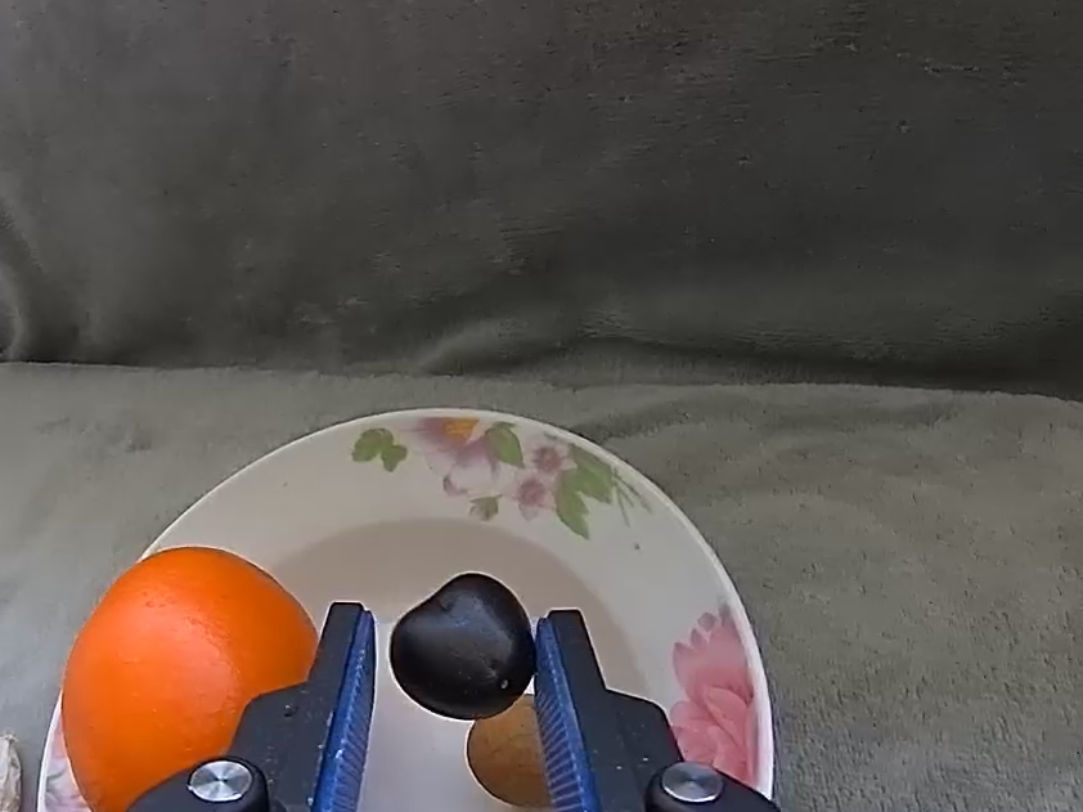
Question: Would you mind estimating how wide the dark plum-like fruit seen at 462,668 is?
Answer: That'd be about 0.022 m.

